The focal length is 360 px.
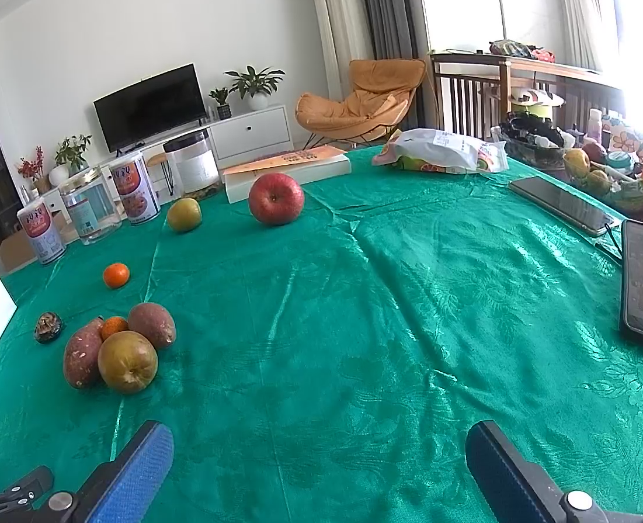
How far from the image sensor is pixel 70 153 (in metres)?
2.407

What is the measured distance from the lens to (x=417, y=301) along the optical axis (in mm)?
287

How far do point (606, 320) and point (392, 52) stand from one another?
2.666m

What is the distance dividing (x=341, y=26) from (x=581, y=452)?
116.09 inches

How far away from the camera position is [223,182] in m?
0.641

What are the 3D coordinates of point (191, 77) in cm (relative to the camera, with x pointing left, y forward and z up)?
(102.5, 252.0, 153.4)

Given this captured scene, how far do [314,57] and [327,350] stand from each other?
3077 mm

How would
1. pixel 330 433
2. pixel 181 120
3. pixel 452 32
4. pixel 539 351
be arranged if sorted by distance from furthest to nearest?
1. pixel 181 120
2. pixel 452 32
3. pixel 539 351
4. pixel 330 433

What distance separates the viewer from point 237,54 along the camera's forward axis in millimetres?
2563

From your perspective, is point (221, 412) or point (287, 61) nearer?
point (221, 412)

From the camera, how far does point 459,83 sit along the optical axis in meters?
2.001

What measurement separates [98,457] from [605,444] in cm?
34.2

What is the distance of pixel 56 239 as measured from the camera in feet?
1.817

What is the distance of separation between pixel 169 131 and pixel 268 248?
9.229 feet

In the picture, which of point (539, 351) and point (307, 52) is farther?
point (307, 52)

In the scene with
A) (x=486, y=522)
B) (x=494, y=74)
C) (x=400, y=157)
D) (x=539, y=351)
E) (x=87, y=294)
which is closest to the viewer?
(x=486, y=522)

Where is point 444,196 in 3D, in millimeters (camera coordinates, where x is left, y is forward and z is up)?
(-165, 464, 92)

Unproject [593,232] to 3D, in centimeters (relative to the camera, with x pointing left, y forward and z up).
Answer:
(-31.9, 33.7, 5.0)

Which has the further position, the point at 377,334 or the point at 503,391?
the point at 377,334

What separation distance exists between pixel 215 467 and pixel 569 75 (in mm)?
2534

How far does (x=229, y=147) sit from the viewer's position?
272.8cm

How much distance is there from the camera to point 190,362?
0.266 m

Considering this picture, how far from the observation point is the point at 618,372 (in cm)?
18.5
